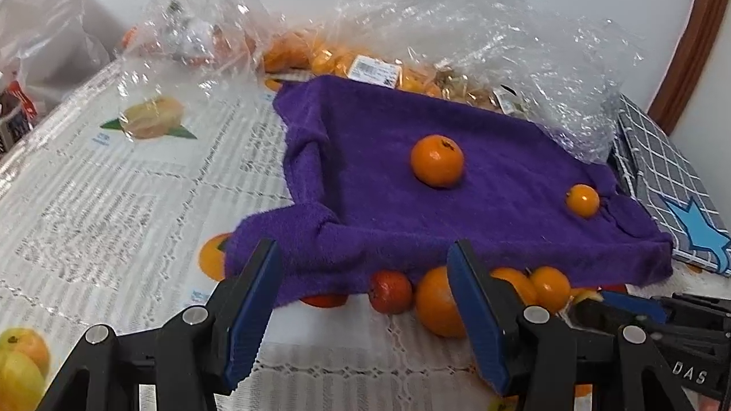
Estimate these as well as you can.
Estimate, in the real 3D scene, the distance from the orange at pixel (436,160) to the purple towel at pixel (337,225). (in centimeters)
12.0 cm.

Any idea how wide the orange at pixel (436,160) is? (in centimeters)
4.2 cm.

How far is the small dark reddish fruit at pixel (391,290) from me, looking through this camera? (in centimeters)
17.0 cm.

nearer the camera? the purple towel at pixel (337,225) or the orange at pixel (436,160)
The purple towel.

